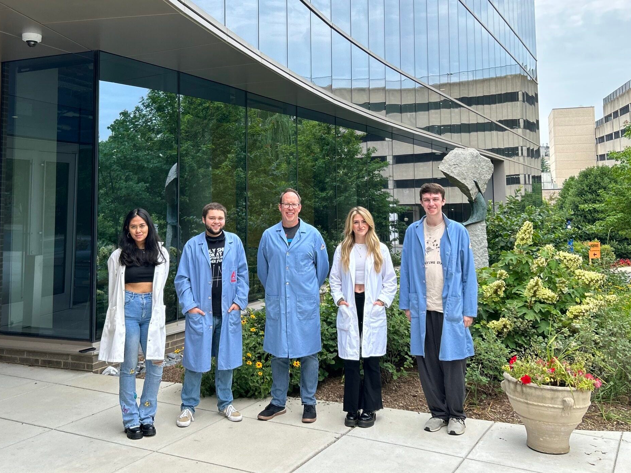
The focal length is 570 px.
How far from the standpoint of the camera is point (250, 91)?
1068cm

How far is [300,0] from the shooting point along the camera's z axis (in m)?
11.4

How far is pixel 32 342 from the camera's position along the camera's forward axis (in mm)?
7395

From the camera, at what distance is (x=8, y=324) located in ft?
25.1

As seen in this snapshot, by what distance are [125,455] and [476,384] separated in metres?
3.28

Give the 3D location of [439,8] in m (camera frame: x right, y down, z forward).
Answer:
(4.26, -7.87, 19.80)

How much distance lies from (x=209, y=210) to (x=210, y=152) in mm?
4946

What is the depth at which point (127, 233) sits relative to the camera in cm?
474

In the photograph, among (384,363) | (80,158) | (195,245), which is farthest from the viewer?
(80,158)

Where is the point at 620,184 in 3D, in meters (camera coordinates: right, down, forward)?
(7.30, -1.24, 13.91)

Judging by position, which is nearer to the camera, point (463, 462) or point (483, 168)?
point (463, 462)

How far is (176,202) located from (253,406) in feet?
13.8

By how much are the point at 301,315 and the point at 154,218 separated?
13.3 ft

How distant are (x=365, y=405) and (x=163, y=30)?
4.98m

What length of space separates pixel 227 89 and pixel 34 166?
3.70m

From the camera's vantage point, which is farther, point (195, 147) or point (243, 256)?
point (195, 147)

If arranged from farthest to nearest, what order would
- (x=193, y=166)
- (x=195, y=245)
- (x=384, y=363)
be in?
(x=193, y=166), (x=384, y=363), (x=195, y=245)

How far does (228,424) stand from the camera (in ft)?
16.3

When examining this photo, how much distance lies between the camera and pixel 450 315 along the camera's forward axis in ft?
15.3

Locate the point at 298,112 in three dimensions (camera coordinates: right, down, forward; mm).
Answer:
(-376, -2741, 12549)

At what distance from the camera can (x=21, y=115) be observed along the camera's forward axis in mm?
7768

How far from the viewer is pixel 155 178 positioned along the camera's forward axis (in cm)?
832
